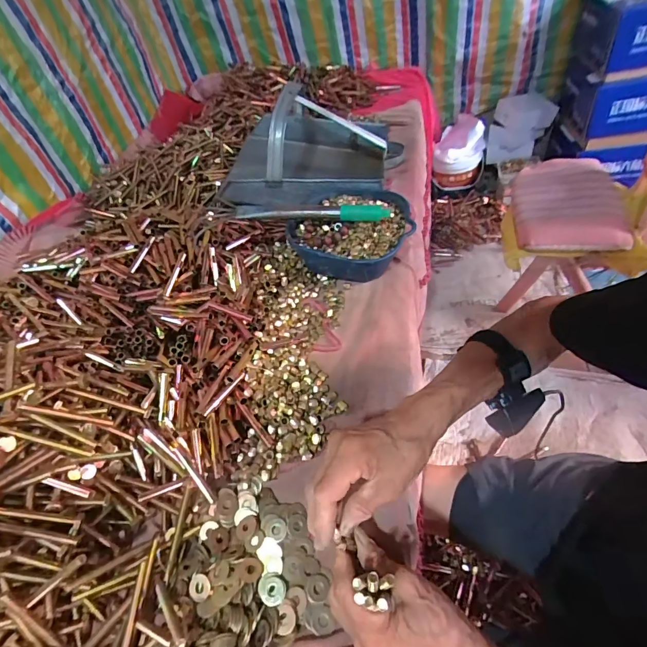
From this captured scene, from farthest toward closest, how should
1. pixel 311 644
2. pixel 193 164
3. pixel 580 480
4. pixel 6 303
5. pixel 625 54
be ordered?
1. pixel 625 54
2. pixel 193 164
3. pixel 6 303
4. pixel 580 480
5. pixel 311 644

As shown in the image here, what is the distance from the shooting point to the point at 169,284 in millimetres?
672

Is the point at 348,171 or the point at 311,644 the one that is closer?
the point at 311,644

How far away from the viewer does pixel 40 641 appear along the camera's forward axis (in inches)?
15.26

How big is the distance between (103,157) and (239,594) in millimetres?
1281

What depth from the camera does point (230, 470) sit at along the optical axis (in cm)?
49.9

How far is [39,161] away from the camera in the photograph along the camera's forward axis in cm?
101.5

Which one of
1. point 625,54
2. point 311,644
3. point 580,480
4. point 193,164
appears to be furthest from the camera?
point 625,54

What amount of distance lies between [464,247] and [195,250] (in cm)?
108.7

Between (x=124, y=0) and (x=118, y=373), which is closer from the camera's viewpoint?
(x=118, y=373)

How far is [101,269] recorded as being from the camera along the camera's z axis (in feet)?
2.354

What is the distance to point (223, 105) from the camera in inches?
48.44

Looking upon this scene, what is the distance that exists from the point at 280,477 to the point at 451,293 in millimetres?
984

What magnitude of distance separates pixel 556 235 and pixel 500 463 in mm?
632

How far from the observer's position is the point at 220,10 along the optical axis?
1311mm

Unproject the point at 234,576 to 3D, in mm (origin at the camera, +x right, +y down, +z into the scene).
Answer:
(-94, 268, 405)

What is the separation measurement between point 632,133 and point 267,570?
67.02 inches

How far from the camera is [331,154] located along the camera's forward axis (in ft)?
3.445

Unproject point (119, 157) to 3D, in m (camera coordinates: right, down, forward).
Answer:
(-0.683, -0.556, 1.283)

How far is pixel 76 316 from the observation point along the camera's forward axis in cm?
67.6

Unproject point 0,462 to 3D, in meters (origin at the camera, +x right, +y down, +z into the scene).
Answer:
(-0.338, 0.145, 0.401)

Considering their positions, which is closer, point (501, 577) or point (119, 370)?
point (119, 370)

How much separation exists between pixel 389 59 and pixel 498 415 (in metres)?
1.704
